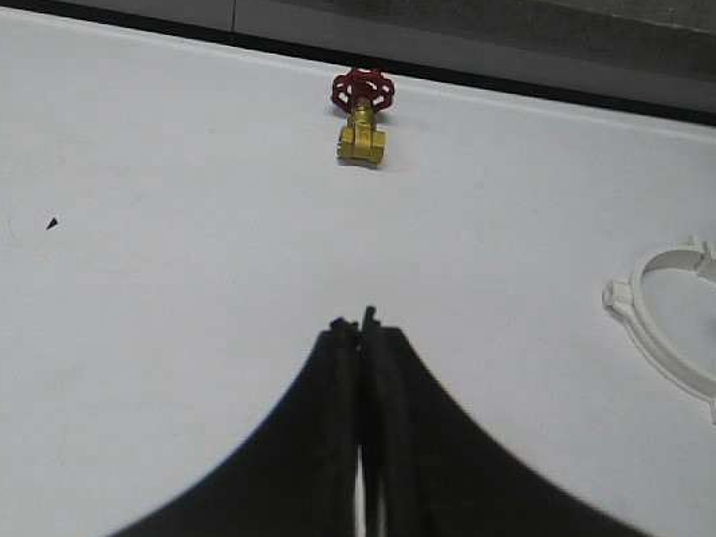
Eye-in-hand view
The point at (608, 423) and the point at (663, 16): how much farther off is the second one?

About 14.3 cm

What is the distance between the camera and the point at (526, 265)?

About 47.2 cm

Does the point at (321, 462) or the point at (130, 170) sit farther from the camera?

The point at (130, 170)

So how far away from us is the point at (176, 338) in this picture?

About 38.1 cm

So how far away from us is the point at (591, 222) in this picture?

About 51.4 cm

